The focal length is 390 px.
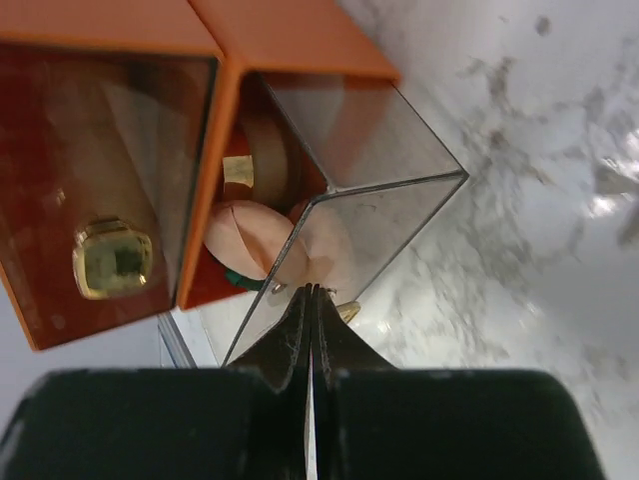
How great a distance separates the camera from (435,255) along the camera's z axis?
6.45 inches

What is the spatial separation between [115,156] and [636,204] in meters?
0.152

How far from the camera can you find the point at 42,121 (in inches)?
4.03

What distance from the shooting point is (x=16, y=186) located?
0.113 metres

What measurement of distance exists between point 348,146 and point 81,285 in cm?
11.2

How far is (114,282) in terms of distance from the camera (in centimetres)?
15.4

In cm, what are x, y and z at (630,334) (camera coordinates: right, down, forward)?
(9.0, 2.7, 11.2)

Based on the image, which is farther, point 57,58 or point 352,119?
point 352,119

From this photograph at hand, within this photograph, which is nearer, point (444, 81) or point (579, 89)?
point (579, 89)

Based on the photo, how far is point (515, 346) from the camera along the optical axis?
0.465ft

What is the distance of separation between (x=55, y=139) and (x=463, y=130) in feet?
0.433

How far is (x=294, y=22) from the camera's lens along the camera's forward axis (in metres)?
0.149

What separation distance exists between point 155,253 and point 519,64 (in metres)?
0.160

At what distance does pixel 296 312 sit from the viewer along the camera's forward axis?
11.4 cm

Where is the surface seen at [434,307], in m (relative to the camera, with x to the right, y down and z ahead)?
(0.051, 0.029, 0.170)

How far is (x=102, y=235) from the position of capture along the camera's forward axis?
14.2 centimetres

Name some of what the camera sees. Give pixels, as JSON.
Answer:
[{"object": "clear drawer", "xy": [385, 135]}]

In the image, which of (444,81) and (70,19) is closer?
(70,19)
